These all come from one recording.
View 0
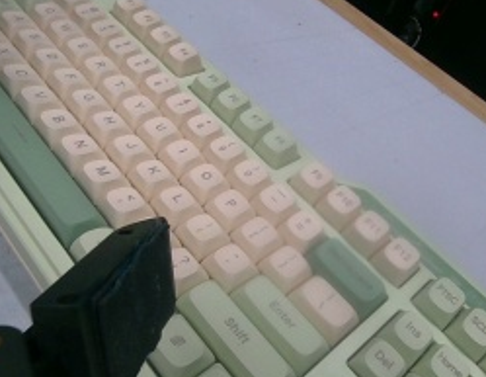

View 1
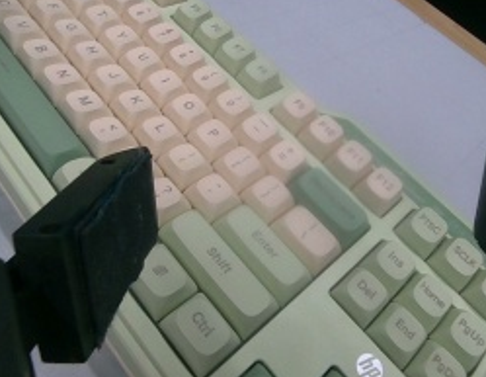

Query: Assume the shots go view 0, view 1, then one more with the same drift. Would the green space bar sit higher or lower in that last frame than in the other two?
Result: higher
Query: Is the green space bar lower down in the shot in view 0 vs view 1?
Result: yes
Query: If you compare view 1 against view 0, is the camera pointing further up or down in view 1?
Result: down
